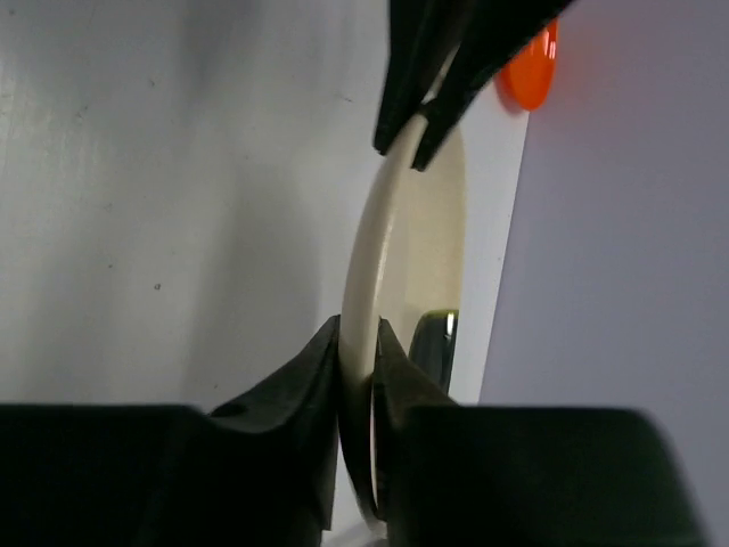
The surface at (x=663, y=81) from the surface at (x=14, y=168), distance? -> 53.7 cm
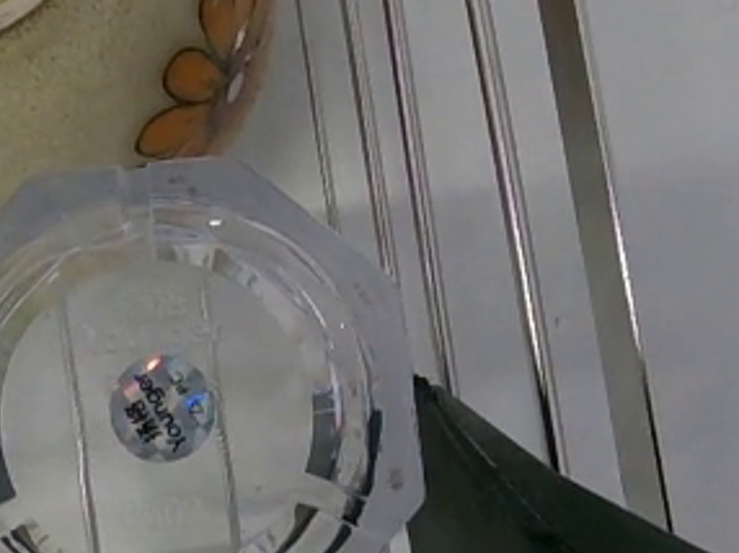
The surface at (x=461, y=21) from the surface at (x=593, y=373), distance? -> 8.9 cm
